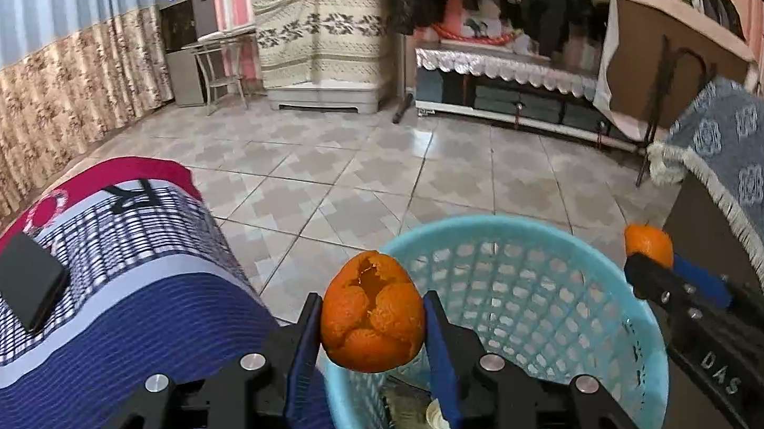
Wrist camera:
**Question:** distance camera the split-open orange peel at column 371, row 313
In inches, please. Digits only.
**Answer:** 4

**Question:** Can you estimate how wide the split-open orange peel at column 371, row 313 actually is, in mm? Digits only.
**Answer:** 33

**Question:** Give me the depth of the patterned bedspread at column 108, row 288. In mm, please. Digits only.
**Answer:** 194

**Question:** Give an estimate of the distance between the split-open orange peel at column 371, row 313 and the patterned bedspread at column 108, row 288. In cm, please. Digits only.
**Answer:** 23

